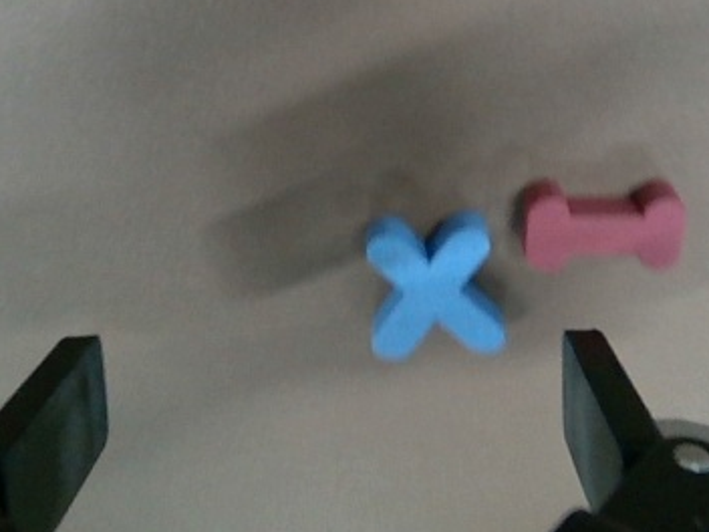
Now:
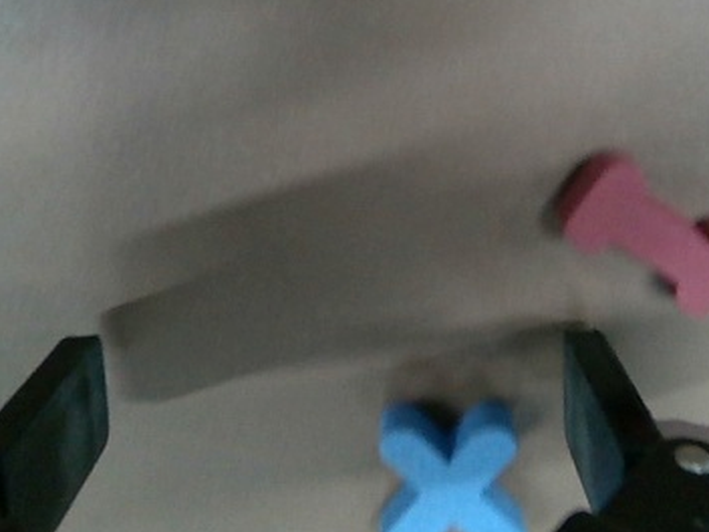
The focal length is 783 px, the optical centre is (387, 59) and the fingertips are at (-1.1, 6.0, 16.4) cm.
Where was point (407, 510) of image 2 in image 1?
[395, 307]
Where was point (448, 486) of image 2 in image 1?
[430, 284]
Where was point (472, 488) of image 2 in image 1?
[452, 285]
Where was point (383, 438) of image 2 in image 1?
[369, 245]
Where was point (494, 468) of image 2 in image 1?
[471, 265]
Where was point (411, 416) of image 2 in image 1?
[393, 225]
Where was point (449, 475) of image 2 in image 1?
[430, 274]
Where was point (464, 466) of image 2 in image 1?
[443, 265]
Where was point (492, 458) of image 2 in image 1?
[468, 256]
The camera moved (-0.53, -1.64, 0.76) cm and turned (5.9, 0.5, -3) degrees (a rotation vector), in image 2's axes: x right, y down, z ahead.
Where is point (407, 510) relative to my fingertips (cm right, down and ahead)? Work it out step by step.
Match in image 1: (395, 307)
Lens distortion: small
With the camera's turn undone = (395, 307) rotated by (-5.9, -0.5, 3) degrees = (373, 399)
Shift in y = 399 - 510 = -111 px
Pixels from centre = 399 - 59 = 340 px
Depth = (focal length * move down - pixels from centre * move ahead) / shift = (783 * (-1.64) - 340 * 0.76) / (-111) = (-1284.12 - 258.4) / (-111) = -1542.52 / (-111) = 13.9 cm
Right of the camera = (x - centre x) * depth / focal length = (407 - 387) * 13.9 / 783 = 0.4 cm
Down from the camera = (y - centre y) * depth / focal length = (510 - 59) * 13.9 / 783 = 8.0 cm
Offset = (right, down, depth) - fingertips = (0.4, 8.0, 13.9) - (-1.1, 6.0, 16.4) = (1.5, 2.0, -2.5) cm
Is that point where the fingertips would close? no
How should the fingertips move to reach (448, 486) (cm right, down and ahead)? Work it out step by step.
Match in image 1: (430, 284)
Lens distortion: small
With the camera's turn undone = (430, 284) rotated by (-5.9, -0.5, 3) degrees = (410, 376)
Shift in y = 376 - 486 = -110 px
Pixels from centre = 376 - 59 = 317 px
Depth = (focal length * move down - pixels from centre * move ahead) / shift = (783 * (-1.64) - 317 * 0.76) / (-110) = (-1284.12 - 240.92) / (-110) = -1525.04 / (-110) = 13.9 cm
Right of the camera = (x - centre x) * depth / focal length = (448 - 387) * 13.9 / 783 = 1.1 cm
Down from the camera = (y - centre y) * depth / focal length = (486 - 59) * 13.9 / 783 = 7.6 cm
Offset = (right, down, depth) - fingertips = (1.1, 7.6, 13.9) - (-1.1, 6.0, 16.4) = (2.2, 1.6, -2.5) cm
Is that point where the fingertips would close? maybe
